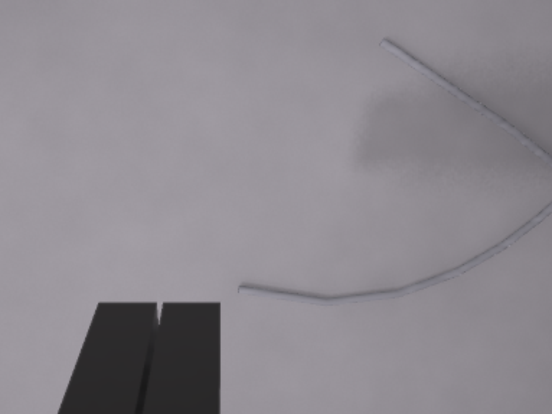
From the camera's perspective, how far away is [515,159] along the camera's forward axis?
0.200 meters

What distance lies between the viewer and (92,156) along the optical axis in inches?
6.73

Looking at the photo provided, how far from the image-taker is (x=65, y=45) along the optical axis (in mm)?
168

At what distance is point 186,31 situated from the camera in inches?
6.90

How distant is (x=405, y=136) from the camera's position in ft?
0.628

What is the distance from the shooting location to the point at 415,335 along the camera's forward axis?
0.643 feet

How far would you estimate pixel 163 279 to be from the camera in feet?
0.581

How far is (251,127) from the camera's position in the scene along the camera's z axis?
181 mm

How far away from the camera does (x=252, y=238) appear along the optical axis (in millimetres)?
183
